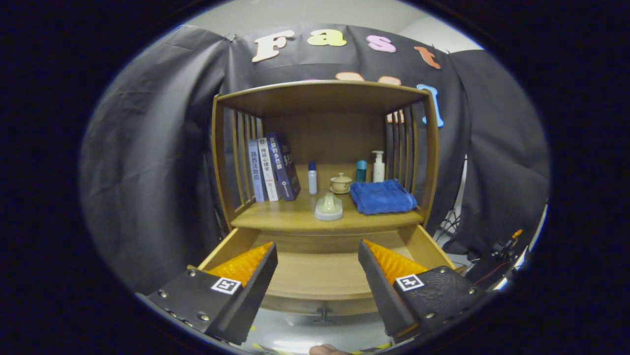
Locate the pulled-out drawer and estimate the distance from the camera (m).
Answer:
(315, 276), 0.342 m

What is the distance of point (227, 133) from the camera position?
2.363 feet

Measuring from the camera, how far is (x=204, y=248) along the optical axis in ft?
2.20

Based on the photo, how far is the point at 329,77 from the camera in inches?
24.08

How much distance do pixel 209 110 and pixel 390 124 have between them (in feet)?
2.94

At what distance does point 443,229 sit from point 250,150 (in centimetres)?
157.9

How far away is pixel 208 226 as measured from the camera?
0.71m

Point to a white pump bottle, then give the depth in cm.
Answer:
[378, 166], 59.2 cm

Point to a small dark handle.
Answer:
(323, 313)

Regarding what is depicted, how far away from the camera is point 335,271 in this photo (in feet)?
1.17

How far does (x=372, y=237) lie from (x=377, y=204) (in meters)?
0.16

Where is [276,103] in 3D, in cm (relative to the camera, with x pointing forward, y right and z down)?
(41.8, -12.4, -27.9)

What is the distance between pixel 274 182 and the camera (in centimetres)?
55.0

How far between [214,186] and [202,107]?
485 millimetres

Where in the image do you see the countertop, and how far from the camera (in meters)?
(295, 214), 0.457 meters

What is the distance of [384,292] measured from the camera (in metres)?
0.07

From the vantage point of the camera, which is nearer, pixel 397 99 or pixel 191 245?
pixel 397 99

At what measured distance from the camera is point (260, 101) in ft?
1.23

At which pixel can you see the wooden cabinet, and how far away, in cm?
[322, 98], 40.3 cm

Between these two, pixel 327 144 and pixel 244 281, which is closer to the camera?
pixel 244 281

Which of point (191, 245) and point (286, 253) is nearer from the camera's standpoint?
point (286, 253)

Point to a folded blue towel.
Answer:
(383,196)

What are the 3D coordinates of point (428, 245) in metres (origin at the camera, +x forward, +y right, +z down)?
(0.294, 0.268, 0.171)
